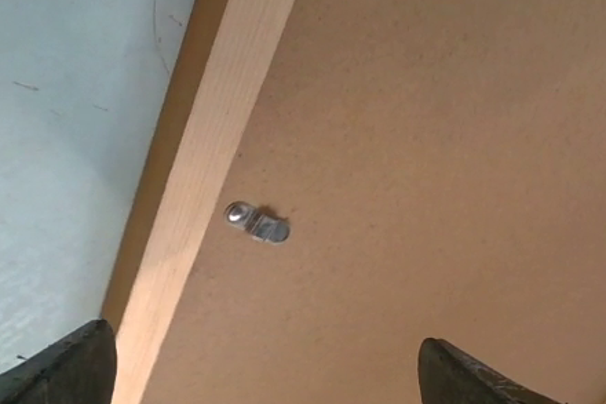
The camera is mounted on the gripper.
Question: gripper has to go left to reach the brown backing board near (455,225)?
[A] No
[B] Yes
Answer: A

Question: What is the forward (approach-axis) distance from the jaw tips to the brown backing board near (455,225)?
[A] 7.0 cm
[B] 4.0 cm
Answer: A

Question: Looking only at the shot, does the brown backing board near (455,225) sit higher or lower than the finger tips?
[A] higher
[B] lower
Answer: A

